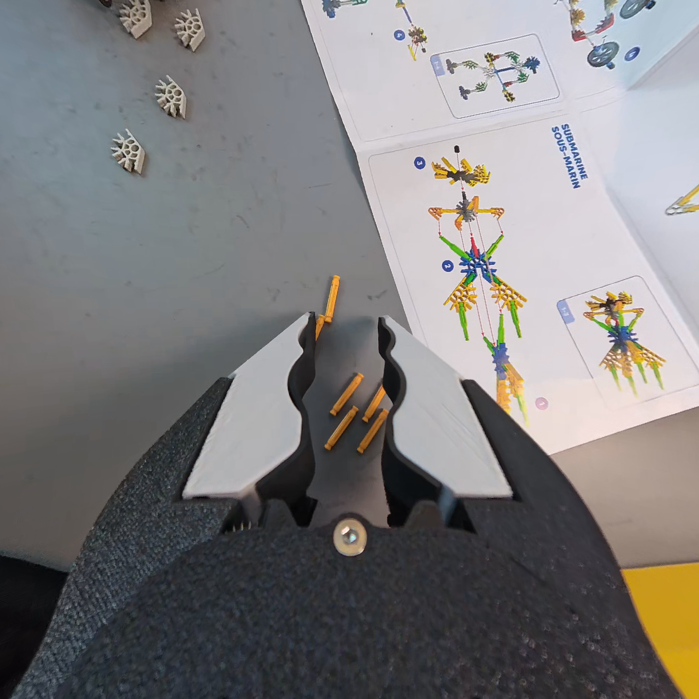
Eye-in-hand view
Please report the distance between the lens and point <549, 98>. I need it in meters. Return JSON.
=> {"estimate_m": 0.183}
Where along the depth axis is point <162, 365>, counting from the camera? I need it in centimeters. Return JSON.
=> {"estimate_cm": 14.6}
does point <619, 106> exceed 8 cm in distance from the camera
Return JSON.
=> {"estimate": true}
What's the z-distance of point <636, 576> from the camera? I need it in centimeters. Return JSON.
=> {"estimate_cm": 14.9}
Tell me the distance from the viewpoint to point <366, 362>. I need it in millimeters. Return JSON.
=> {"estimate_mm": 157}
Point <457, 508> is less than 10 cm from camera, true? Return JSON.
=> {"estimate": true}
